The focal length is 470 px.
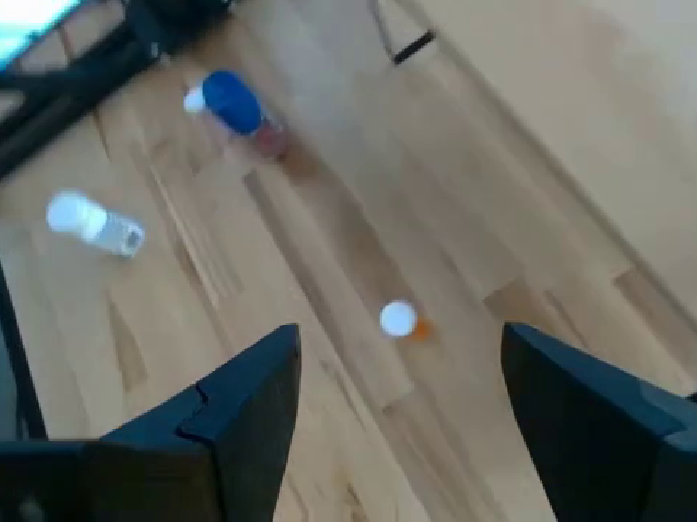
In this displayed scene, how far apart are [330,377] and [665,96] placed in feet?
1.041

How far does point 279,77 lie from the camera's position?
52.1 cm

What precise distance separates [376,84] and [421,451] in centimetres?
35.0

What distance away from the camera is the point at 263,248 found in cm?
47.1

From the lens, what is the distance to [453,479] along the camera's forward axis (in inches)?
14.45

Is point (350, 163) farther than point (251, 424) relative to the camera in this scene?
Yes

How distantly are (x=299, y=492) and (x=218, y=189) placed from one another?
0.309 meters

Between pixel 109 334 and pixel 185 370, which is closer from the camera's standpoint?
pixel 185 370

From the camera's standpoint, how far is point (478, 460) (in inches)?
14.39

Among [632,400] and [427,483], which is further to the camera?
[427,483]

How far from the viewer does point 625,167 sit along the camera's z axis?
0.808 feet

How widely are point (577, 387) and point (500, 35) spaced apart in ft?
0.896

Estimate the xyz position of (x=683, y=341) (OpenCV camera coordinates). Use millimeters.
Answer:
(251, 61, 343)

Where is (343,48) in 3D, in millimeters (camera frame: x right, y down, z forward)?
(-5, -227, 504)

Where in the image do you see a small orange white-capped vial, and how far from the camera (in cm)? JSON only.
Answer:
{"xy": [397, 319], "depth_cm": 35.5}

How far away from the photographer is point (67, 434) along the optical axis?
0.485 meters

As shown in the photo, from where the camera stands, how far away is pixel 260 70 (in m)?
0.532

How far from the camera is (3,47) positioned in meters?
0.682
